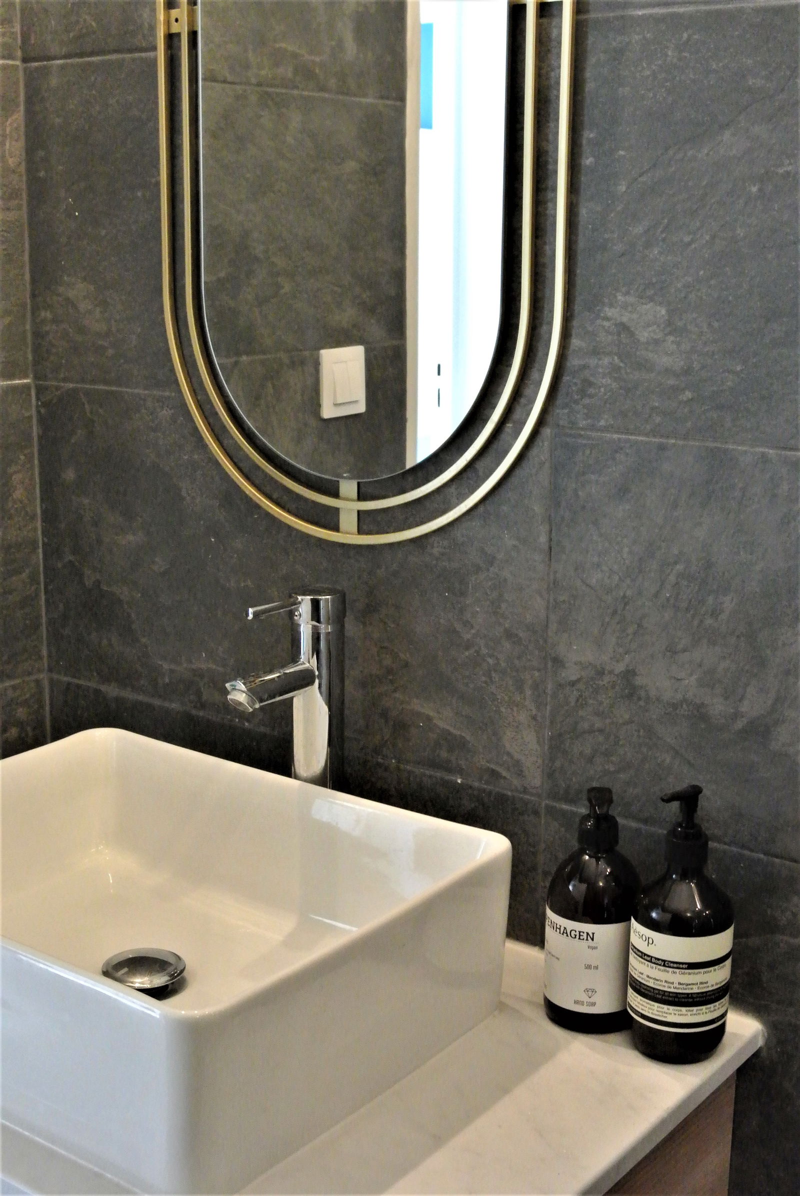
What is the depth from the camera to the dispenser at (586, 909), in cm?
119.6
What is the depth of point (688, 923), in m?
1.11
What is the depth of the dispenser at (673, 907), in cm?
115.0
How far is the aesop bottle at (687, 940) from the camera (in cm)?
115.0
